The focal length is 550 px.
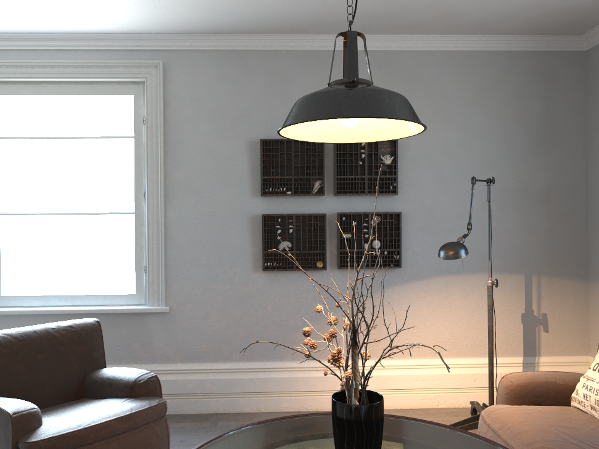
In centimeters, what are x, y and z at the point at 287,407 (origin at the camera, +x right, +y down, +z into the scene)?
(-9, 134, 398)

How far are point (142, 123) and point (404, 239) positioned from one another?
212cm

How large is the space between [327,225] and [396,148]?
2.47 feet

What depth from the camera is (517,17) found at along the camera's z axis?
3693 mm

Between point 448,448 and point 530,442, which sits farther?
point 530,442

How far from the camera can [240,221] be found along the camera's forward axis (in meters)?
4.02

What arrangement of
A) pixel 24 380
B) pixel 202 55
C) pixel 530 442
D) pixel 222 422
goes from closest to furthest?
pixel 530 442
pixel 24 380
pixel 222 422
pixel 202 55

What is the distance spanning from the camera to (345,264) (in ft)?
13.1

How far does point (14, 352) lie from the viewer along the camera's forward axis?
2898mm

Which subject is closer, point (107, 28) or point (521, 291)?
point (107, 28)

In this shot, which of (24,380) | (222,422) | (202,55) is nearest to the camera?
(24,380)

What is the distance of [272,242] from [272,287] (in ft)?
1.09

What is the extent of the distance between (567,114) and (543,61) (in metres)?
0.43

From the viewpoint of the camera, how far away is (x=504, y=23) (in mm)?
3804

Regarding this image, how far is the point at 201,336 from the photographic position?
157 inches

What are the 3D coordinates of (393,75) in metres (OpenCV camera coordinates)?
(0.70, -1.11, 4.07)

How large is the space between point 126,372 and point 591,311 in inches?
131

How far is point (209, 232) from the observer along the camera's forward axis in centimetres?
400

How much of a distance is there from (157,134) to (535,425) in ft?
9.88

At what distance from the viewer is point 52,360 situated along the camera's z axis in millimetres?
3040

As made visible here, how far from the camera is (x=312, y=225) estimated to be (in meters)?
3.96

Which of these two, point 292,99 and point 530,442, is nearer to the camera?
point 530,442

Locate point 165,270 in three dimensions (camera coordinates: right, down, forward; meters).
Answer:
(-0.98, 0.33, 3.97)
